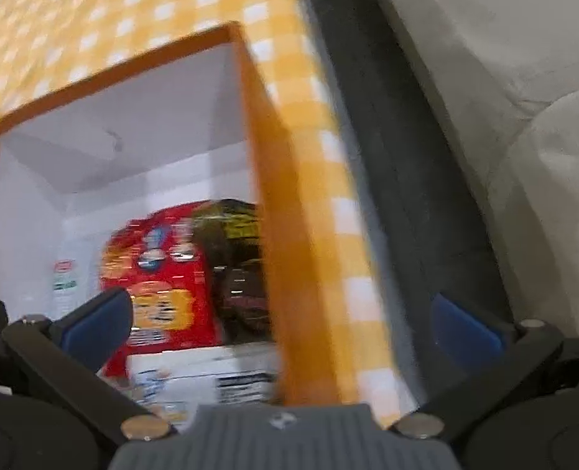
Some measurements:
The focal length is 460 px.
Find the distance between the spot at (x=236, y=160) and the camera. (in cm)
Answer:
35.0 cm
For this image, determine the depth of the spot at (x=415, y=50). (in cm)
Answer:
60.3 cm
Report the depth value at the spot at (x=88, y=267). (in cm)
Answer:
34.3 cm
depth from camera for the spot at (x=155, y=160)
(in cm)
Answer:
35.9 cm
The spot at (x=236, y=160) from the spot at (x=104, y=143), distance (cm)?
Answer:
10.3 cm
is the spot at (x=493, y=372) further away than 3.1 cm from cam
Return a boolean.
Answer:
true
